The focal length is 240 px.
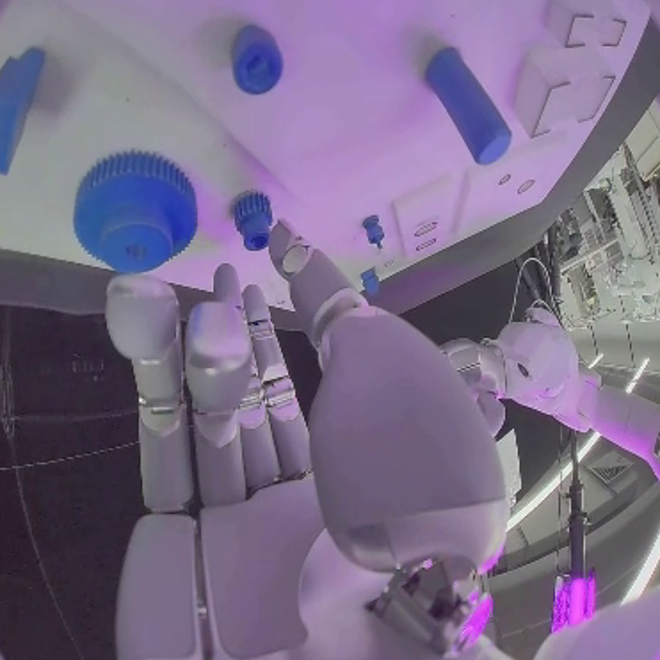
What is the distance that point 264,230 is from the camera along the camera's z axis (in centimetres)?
12.2

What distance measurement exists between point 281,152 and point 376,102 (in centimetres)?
4.4

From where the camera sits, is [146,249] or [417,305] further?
[417,305]

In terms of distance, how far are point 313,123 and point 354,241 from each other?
0.454 ft

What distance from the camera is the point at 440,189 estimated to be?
0.573ft

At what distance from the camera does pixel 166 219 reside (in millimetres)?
90

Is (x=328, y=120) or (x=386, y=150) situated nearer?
(x=328, y=120)

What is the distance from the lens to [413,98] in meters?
0.08

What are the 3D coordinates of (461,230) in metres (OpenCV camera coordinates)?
(0.161, -0.098, 0.260)

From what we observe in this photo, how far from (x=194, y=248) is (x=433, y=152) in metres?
0.17

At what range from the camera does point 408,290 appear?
1.603ft

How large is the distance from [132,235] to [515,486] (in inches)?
63.02

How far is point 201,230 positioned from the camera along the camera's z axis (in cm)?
13.0

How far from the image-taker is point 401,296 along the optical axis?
50.2cm

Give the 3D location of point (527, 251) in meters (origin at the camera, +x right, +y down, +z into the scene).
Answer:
(0.677, -0.217, 0.647)

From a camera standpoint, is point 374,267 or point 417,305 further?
point 417,305

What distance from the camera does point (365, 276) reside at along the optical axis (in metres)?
0.30
